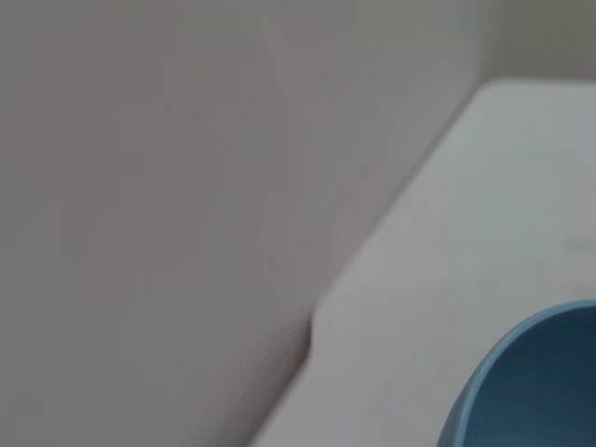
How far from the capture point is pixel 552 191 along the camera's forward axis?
48.7 cm

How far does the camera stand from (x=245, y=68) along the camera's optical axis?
352 mm

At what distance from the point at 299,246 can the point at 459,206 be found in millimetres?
159

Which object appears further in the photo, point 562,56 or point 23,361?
point 562,56

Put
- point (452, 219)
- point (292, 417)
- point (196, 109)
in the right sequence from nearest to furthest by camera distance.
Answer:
point (196, 109)
point (292, 417)
point (452, 219)

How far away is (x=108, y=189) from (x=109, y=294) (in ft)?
0.190

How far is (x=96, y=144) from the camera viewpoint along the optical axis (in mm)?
281

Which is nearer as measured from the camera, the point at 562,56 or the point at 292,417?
the point at 292,417

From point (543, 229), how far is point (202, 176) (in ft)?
0.920

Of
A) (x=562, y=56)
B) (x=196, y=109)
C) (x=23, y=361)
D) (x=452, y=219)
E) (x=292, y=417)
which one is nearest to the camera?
(x=23, y=361)

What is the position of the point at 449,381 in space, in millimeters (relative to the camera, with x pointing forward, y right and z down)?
(376, 104, 102)

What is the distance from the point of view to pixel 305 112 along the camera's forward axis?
412mm

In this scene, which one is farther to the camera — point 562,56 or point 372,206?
point 562,56

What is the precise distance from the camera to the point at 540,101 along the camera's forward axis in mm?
594

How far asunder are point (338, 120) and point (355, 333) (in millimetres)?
167

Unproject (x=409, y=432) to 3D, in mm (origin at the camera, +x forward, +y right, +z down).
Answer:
(357, 73, 129)

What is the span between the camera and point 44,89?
0.834 feet

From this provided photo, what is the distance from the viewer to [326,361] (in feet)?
1.361

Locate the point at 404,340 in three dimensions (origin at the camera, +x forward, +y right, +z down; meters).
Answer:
(0.410, 0.081, 0.083)

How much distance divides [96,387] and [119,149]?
0.131m

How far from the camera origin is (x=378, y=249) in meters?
0.490

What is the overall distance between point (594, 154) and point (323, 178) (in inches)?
9.93

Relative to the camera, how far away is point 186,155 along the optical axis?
12.98 inches
